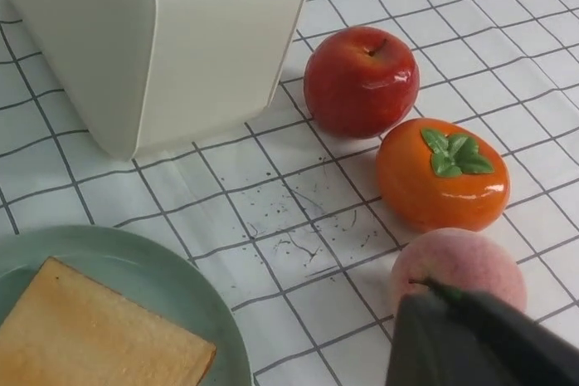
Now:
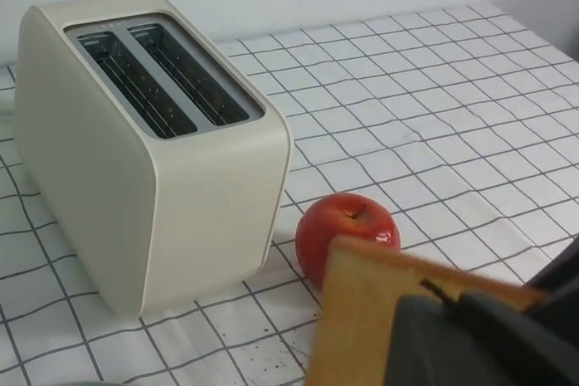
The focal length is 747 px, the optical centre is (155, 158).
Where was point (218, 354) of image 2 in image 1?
[217, 199]
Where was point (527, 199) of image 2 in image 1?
[552, 38]
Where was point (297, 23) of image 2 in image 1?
out of view
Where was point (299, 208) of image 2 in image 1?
[308, 44]
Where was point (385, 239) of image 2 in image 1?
[404, 78]
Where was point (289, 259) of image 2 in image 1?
[294, 99]
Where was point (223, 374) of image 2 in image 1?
[221, 219]
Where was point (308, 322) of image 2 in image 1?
[312, 166]
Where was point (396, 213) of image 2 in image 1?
[413, 50]
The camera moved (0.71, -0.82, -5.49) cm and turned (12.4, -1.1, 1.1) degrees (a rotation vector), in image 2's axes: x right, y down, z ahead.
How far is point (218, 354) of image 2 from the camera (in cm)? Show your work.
Match in image 1: (217, 199)
Lens distortion: small
Corrected for the turn = (217, 199) rotated by (-12.4, 1.1, -1.1) degrees = (236, 365)
Parallax in x = 236 − 218 = 18 px
Pixels from centre = 236 − 155 = 81 px
Depth = (focal length × move right − pixels from centre × move ahead) ÷ parallax = (747 × 0.71 − 81 × (-5.49)) ÷ 18 = (530.37 − (-444.69)) ÷ 18 = 975.06 ÷ 18 = 54.2 cm
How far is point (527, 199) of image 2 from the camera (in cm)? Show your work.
Match in image 1: (552, 38)
Lens distortion: small
Corrected for the turn = (552, 38) rotated by (-12.4, 1.1, -1.1) degrees = (565, 193)
Parallax in x = 565 − 527 = 38 px
Pixels from centre = 565 − 155 = 410 px
Depth = (focal length × move right − pixels from centre × move ahead) ÷ parallax = (747 × 0.71 − 410 × (-5.49)) ÷ 38 = (530.37 − (-2250.9)) ÷ 38 = 2781.27 ÷ 38 = 73.2 cm
